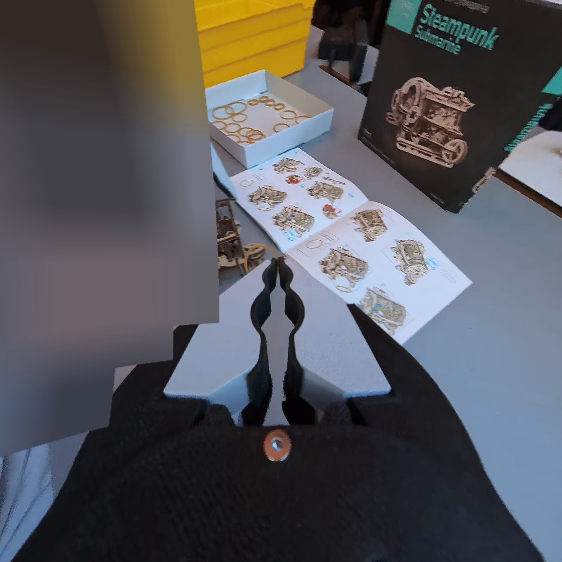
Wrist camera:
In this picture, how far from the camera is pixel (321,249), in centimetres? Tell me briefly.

In this image, the depth of pixel (321,249) is roughly 26.1 centimetres.

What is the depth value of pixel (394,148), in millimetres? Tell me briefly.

Measured from the camera, pixel (394,148) is 332 millimetres away.

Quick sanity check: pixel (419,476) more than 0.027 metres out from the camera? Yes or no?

yes

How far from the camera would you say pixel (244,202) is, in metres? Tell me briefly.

Pixel (244,202) has a depth from the camera of 0.309 metres.

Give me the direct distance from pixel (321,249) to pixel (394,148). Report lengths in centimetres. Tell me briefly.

Measured point to point, pixel (321,249) and pixel (394,148) are 20.2 centimetres apart.

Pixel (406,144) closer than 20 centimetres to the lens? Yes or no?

no

